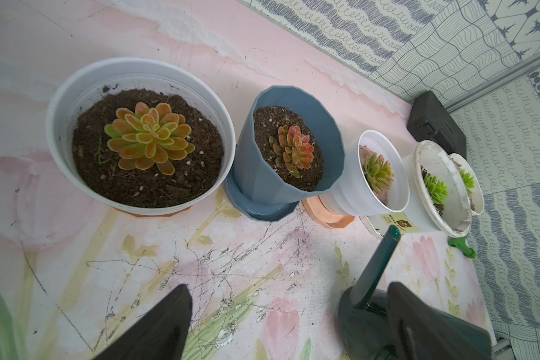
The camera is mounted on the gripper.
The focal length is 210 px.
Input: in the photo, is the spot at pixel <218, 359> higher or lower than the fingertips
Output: lower
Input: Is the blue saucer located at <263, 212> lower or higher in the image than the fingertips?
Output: higher
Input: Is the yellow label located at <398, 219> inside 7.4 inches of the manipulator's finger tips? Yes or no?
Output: no
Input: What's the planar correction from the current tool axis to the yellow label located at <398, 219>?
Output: 8.0 inches right, then 5.9 inches down
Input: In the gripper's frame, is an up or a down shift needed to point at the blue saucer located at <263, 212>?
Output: down
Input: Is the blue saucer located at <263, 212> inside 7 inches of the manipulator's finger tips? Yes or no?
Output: no
